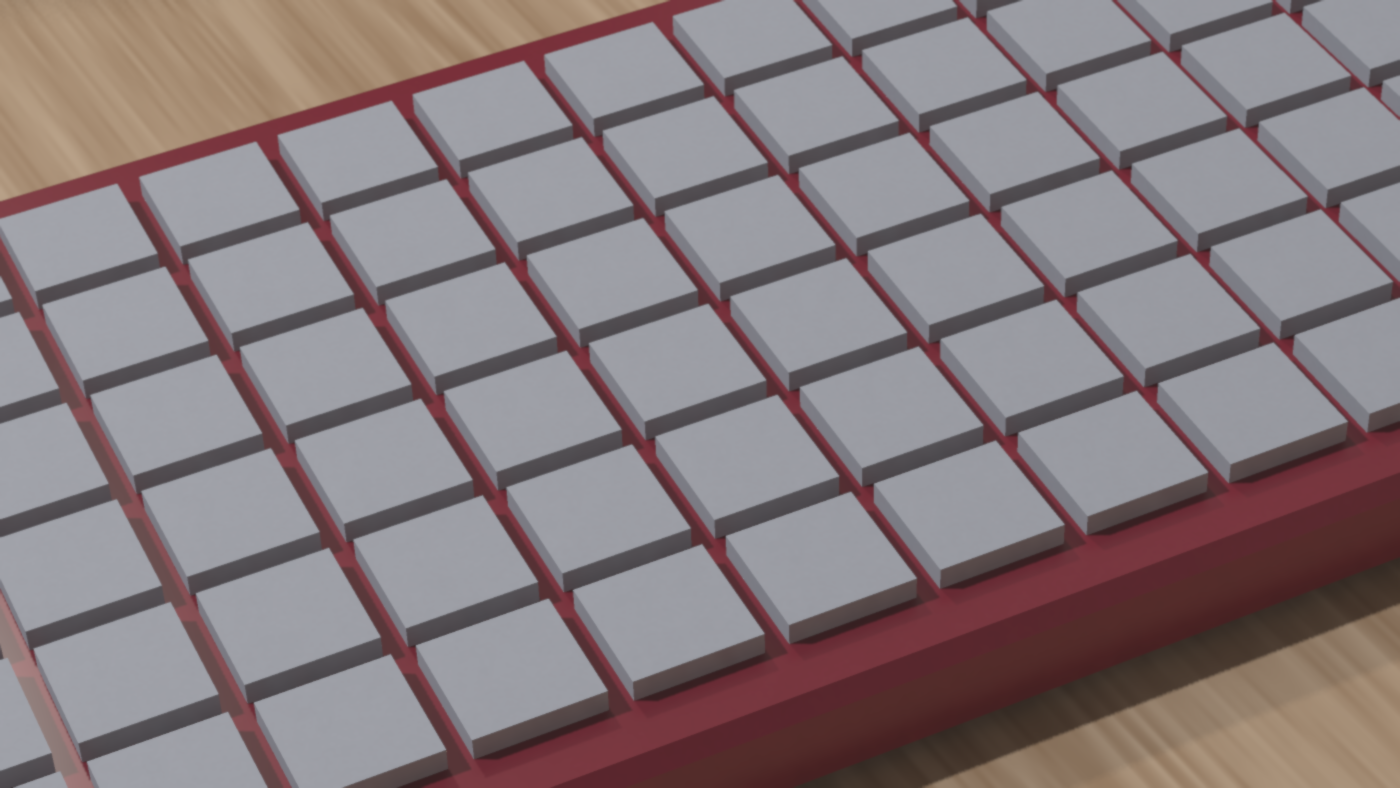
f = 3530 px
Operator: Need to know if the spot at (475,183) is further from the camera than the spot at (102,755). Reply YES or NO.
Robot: YES
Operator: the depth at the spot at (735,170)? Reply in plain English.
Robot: The camera is 45.1 cm from the spot at (735,170).
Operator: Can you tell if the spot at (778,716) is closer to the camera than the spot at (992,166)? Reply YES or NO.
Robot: YES
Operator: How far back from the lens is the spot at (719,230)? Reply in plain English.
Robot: It's roughly 44.2 cm from the lens.
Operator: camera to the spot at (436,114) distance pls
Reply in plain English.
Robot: I'd estimate 46.2 cm.
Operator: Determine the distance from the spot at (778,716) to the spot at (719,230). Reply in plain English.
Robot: Estimated: 8.0 cm.
